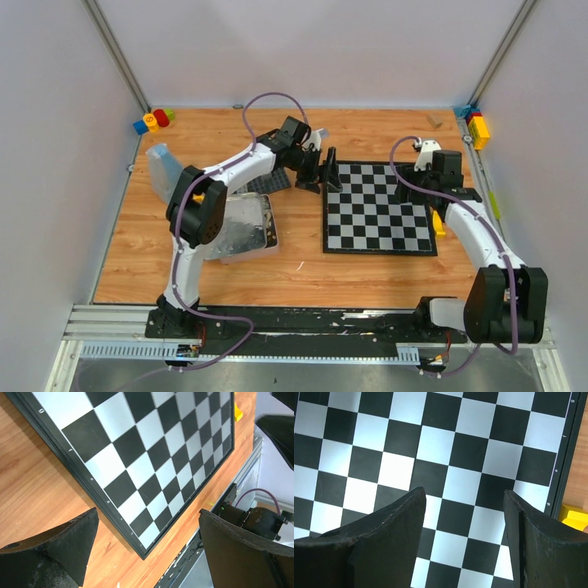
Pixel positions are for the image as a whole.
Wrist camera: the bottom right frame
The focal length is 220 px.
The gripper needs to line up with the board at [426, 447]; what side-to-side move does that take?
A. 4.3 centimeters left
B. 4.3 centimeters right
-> A.
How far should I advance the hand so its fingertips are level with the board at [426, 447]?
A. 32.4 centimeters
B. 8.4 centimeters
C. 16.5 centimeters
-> B.
